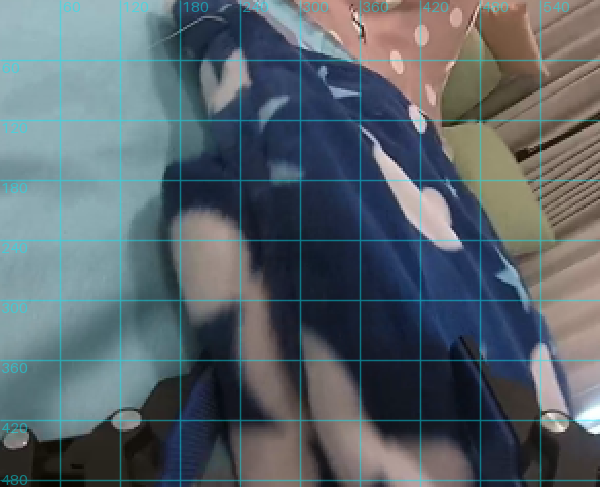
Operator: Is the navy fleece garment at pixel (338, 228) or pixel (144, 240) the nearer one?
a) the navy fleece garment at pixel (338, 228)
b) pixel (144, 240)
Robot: a
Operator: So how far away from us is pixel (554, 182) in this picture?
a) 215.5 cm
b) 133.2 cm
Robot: b
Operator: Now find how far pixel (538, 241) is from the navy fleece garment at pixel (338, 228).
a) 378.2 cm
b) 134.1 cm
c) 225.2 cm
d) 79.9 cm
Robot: b
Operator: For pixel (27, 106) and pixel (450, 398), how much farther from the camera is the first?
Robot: 2.3 cm
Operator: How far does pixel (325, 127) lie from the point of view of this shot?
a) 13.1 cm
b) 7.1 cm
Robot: a
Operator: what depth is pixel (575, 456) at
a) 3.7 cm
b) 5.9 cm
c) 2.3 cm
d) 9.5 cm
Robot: b
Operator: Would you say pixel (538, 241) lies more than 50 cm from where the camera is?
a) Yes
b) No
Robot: a
